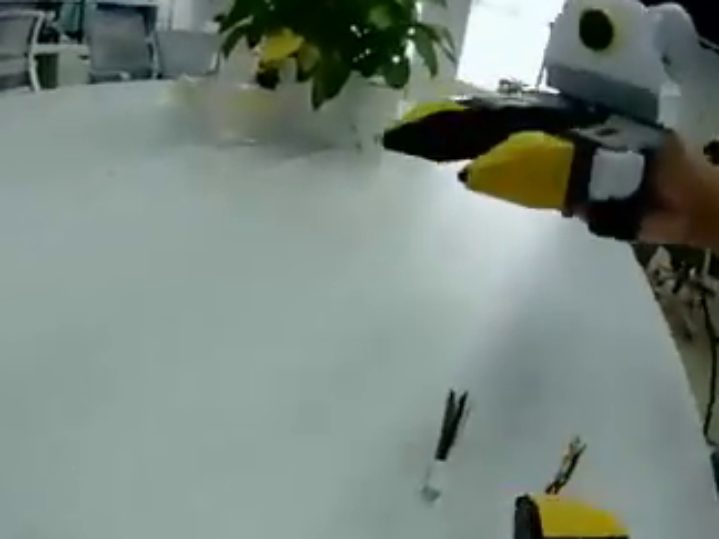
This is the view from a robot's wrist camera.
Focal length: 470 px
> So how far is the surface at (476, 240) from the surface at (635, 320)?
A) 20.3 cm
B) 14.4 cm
A)
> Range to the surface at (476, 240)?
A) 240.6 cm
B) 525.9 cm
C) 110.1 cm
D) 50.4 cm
D)
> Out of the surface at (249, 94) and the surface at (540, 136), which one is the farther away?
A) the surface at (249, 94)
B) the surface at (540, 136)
A)
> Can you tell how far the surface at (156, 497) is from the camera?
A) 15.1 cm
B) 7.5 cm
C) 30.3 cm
A)
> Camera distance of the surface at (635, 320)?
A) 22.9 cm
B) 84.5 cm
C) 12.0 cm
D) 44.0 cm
D)
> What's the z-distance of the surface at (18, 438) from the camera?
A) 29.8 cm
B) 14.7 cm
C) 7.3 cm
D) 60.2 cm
B)
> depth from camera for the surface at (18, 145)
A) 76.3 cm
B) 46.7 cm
B)
